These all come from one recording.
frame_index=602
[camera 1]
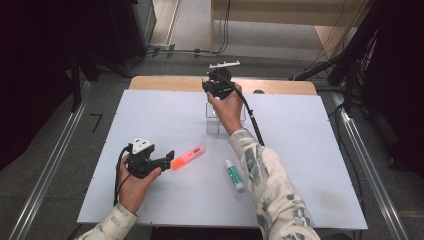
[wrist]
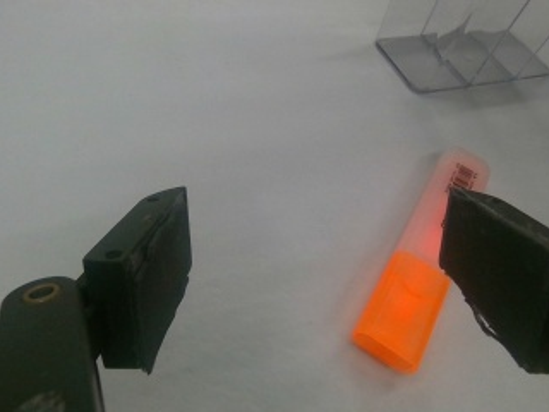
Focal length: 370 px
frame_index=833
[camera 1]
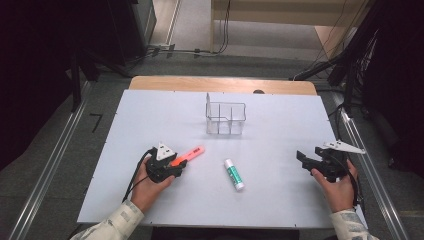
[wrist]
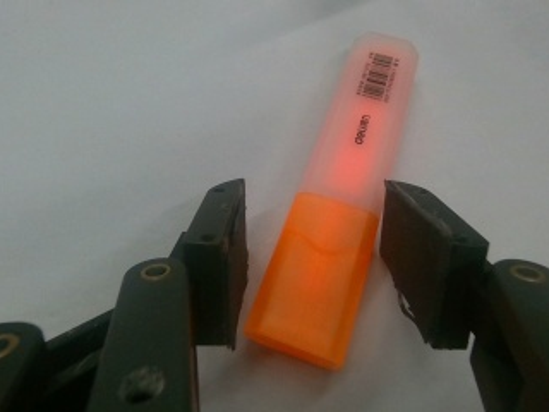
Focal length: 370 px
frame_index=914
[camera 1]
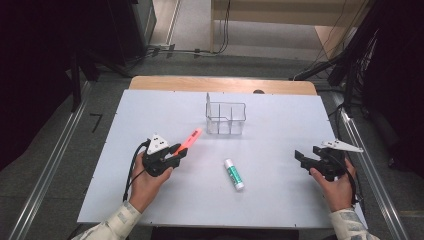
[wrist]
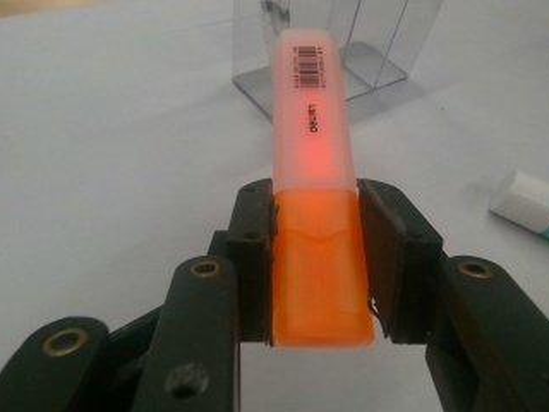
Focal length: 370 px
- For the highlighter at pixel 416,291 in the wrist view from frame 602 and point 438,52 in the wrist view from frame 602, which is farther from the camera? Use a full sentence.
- Between the highlighter at pixel 416,291 in the wrist view from frame 602 and point 438,52 in the wrist view from frame 602, the one lying at greater depth is point 438,52 in the wrist view from frame 602.
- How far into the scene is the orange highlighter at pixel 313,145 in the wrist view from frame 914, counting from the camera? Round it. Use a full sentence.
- From where the picture was taken, the orange highlighter at pixel 313,145 in the wrist view from frame 914 is about 12 cm away.
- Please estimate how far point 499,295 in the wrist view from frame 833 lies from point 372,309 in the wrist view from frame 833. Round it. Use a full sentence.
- Point 499,295 in the wrist view from frame 833 and point 372,309 in the wrist view from frame 833 are 4 cm apart.
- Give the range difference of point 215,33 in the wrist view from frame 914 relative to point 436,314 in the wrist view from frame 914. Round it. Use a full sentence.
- Relative to the camera, point 215,33 in the wrist view from frame 914 is deeper than point 436,314 in the wrist view from frame 914 by 22 cm.
